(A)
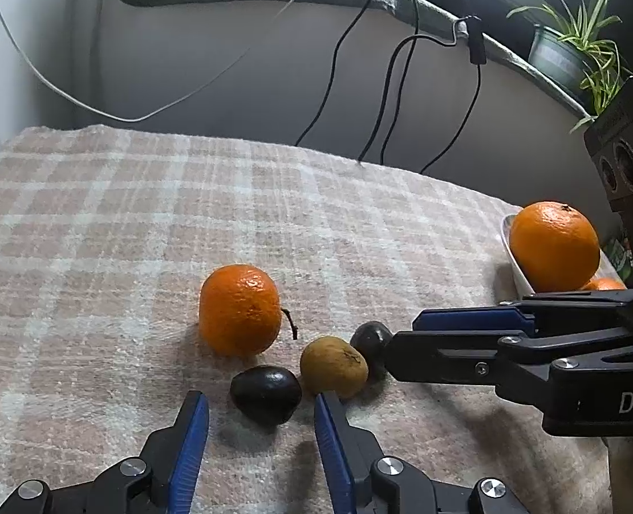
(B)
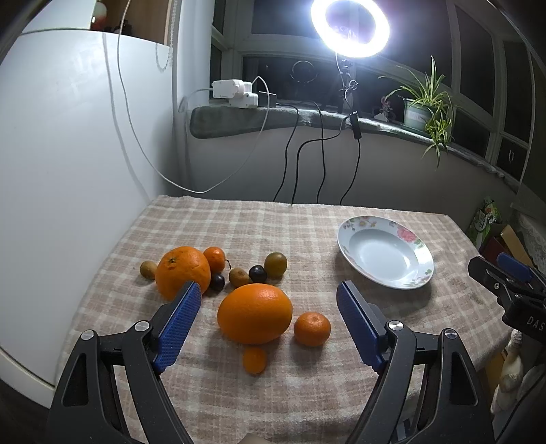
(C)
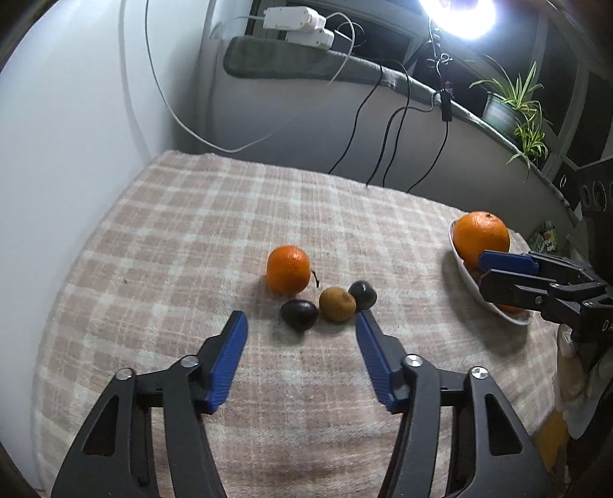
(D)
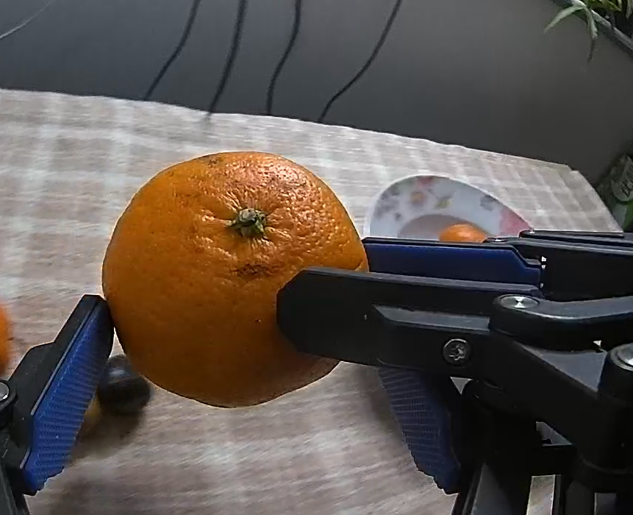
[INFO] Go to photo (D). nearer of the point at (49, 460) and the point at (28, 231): point at (49, 460)
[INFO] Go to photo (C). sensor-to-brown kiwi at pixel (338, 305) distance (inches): 6.6
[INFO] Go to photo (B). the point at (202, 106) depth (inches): 25.9
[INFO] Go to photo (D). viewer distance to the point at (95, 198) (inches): 9.0
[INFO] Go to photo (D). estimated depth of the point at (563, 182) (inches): 19.5
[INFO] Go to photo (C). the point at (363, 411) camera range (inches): 5.0
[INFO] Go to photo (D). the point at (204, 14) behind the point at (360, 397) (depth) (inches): 6.6
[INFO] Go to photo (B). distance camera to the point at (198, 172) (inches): 23.1
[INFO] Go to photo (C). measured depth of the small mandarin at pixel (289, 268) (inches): 6.5
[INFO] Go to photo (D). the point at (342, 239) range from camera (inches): 4.6
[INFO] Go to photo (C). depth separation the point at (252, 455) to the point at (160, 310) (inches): 2.0
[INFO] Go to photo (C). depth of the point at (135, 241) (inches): 7.1
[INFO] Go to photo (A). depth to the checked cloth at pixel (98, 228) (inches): 6.6
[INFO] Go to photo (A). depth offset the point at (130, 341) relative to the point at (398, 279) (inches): -3.4
